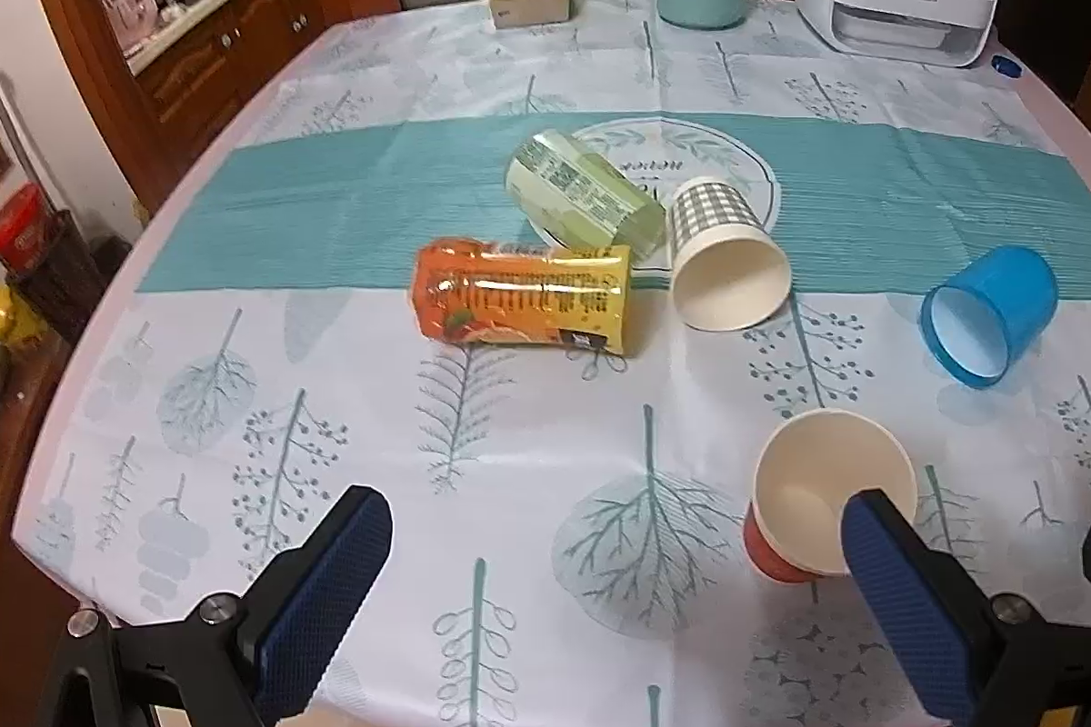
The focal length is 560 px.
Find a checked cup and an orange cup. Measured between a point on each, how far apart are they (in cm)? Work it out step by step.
Checked cup: at (725, 268), depth ≈ 32.5 cm
Orange cup: at (525, 300), depth ≈ 30.5 cm
Difference across the image ≈ 11.6 cm
Depth difference = 32.5 - 30.5 = 2.0 cm
Total distance = √(difference across the image² + depth difference²) = √(11.6² + 2.0²) = 11.8 cm
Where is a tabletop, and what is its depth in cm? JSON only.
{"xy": [206, 259], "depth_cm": 41.5}
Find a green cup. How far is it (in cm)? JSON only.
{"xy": [584, 195], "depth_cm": 35.2}
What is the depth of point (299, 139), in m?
0.528
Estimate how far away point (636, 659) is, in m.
0.232
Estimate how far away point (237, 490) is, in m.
0.282
